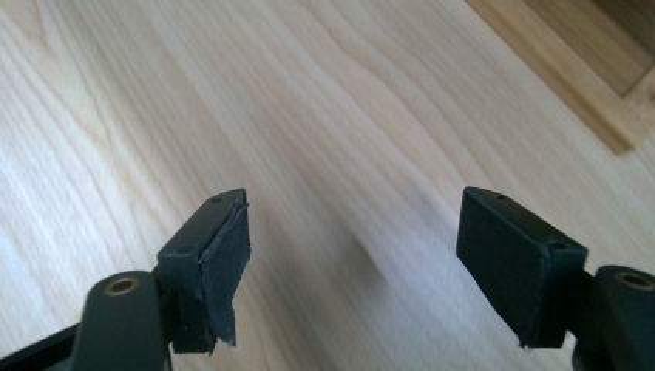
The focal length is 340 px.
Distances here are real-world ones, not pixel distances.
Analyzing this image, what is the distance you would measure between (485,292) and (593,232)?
0.111m

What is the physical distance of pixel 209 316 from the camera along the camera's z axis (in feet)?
0.218

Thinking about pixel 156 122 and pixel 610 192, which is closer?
pixel 156 122

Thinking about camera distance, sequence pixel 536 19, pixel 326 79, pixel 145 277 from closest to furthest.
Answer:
pixel 145 277 < pixel 326 79 < pixel 536 19

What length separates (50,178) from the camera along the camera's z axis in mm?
115

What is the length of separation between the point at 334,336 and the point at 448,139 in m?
0.100

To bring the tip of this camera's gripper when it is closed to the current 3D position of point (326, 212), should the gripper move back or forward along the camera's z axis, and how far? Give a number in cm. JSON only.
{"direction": "forward", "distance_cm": 2.0}

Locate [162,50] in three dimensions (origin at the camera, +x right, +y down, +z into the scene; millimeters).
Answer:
(-69, -56, 140)

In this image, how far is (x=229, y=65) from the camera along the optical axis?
0.144m

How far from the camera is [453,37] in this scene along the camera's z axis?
17.9cm

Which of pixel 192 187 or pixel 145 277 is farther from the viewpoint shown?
pixel 192 187

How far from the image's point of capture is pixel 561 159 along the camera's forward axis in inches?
6.59

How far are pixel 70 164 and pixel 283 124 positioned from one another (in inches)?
3.07

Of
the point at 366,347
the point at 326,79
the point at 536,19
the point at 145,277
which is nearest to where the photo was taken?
the point at 145,277

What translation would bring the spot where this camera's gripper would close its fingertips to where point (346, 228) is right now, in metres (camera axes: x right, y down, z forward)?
(-0.001, 0.010, 0.020)

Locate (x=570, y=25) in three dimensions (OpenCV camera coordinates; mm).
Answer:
(149, -97, 203)

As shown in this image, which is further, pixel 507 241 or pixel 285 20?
pixel 285 20

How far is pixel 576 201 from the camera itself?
16.1 centimetres

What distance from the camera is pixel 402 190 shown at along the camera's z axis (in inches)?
5.62

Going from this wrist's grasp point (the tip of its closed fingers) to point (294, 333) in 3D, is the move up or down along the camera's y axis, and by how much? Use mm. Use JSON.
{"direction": "down", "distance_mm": 45}

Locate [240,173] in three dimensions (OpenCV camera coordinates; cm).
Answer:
(-3.3, -0.4, 13.0)

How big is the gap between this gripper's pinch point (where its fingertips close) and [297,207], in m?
0.027

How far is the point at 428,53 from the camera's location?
0.172 m

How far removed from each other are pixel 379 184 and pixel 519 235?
2.87 inches

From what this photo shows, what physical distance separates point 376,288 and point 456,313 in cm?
3.4

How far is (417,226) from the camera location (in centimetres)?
13.9

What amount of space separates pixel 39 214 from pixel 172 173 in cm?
4.3
